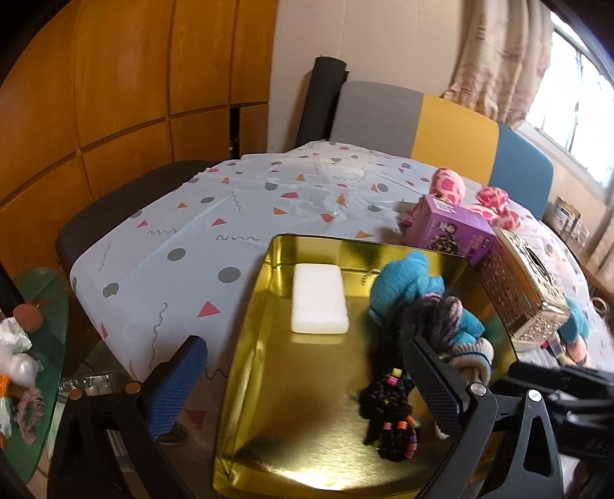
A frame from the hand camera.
Is a pink spotted plush in the frame? (yes/no) -> Yes
i need the depth for the white block
In centimeters, please. -> 25.0
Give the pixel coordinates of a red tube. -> Not visible
I need to know which is nearer the camera, point (258, 129) or point (247, 365). -> point (247, 365)
Which is farther from the spot the photo was taken from, point (203, 441) or point (405, 159)? -> point (405, 159)
